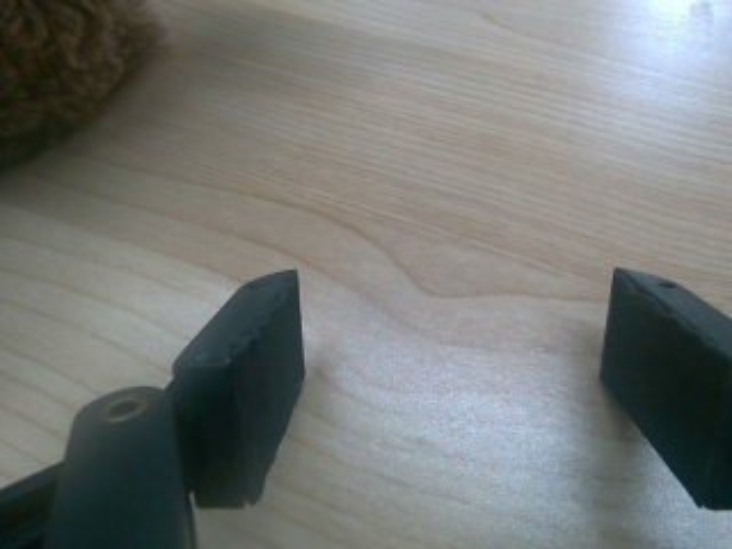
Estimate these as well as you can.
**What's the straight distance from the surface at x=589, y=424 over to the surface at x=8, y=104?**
around 16.3 centimetres

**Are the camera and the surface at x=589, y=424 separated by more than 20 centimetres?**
no

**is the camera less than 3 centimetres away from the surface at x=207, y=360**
no

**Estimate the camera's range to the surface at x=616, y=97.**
around 14.4 centimetres

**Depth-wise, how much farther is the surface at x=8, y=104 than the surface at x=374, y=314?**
around 2.1 centimetres

